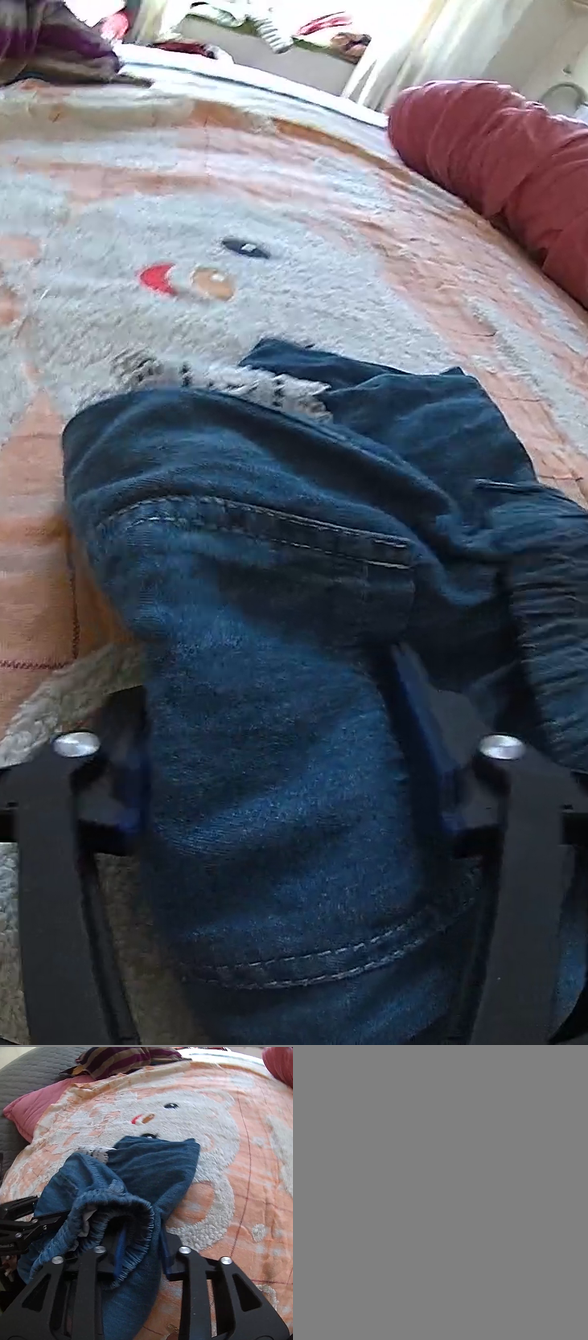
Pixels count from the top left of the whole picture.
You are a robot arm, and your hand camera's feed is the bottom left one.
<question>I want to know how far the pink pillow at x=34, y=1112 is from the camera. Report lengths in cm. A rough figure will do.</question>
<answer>38 cm</answer>
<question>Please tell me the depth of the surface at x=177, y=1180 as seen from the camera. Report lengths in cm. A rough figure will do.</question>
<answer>12 cm</answer>
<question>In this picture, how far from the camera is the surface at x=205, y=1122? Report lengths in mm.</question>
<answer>189 mm</answer>
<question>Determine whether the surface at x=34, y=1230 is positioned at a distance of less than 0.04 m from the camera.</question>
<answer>nope</answer>
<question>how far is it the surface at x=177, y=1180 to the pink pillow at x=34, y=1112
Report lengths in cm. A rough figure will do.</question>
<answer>68 cm</answer>
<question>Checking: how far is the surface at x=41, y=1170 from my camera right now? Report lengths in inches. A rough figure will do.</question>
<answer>11 in</answer>
